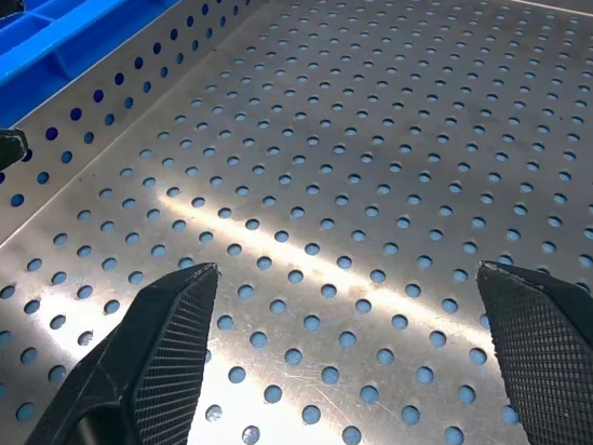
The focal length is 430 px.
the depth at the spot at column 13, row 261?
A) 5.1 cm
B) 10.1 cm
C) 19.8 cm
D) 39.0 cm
C) 19.8 cm
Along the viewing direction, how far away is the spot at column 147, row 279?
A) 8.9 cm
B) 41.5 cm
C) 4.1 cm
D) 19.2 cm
D) 19.2 cm
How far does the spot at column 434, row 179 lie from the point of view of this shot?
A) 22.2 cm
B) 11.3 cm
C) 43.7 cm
A) 22.2 cm
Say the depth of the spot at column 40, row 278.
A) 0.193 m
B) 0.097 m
A) 0.193 m
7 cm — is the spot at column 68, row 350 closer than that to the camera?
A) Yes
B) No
B) No
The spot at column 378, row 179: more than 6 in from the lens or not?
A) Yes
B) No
A) Yes
